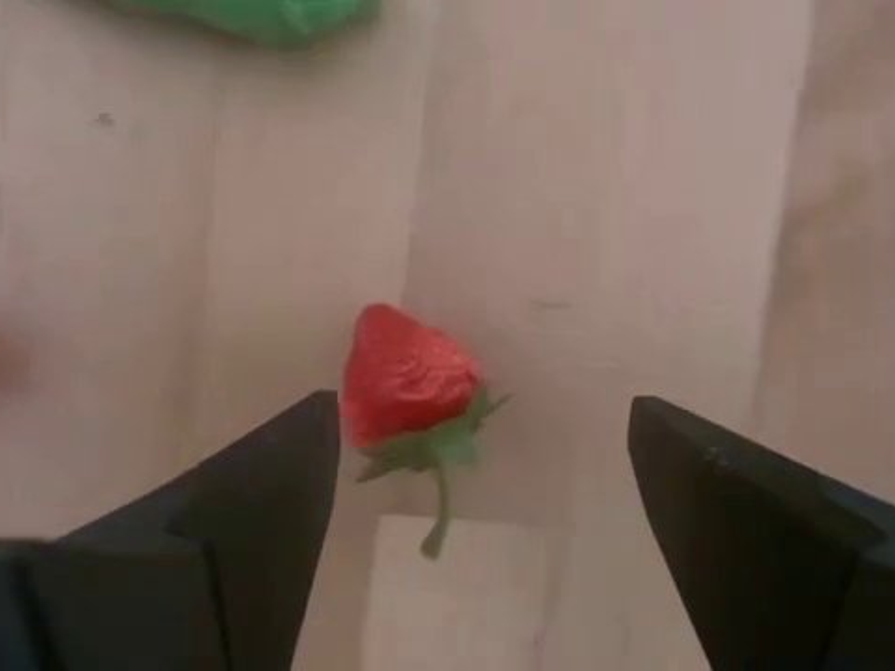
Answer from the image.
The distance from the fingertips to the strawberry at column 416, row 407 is 2.1 centimeters.
